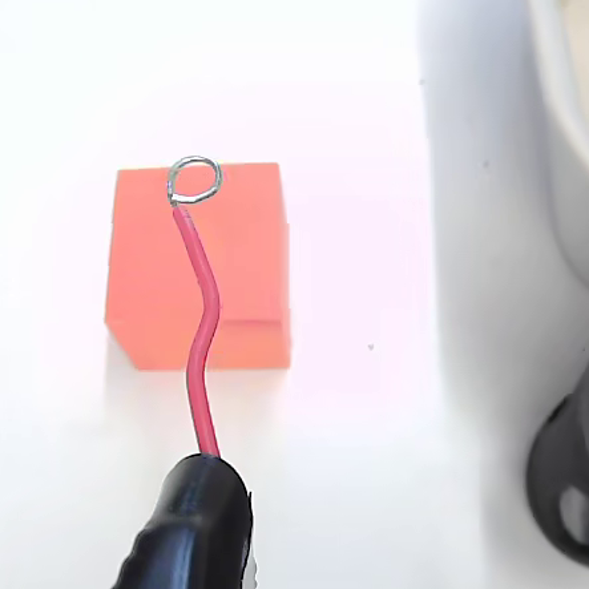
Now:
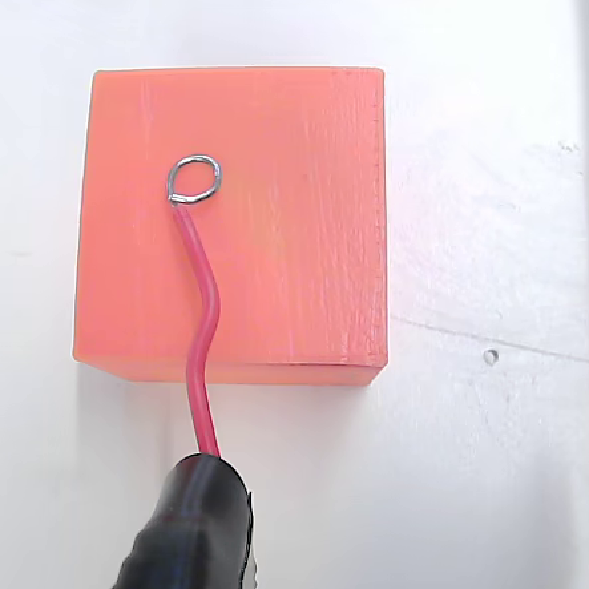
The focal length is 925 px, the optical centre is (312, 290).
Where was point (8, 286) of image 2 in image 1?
[68, 326]
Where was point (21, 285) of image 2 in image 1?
[76, 325]
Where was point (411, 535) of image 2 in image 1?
[315, 469]
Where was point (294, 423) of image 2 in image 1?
[240, 401]
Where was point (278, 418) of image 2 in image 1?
[231, 398]
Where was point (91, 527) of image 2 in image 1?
[114, 467]
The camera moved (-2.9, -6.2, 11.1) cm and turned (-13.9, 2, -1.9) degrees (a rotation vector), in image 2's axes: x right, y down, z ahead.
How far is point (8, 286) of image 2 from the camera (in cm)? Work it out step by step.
In image 1: (68, 326)
Lens distortion: too large to triangulate
Estimated depth ≈ 17.9 cm
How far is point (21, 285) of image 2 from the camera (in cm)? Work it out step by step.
In image 1: (76, 325)
Lens distortion: too large to triangulate
Estimated depth ≈ 18.0 cm
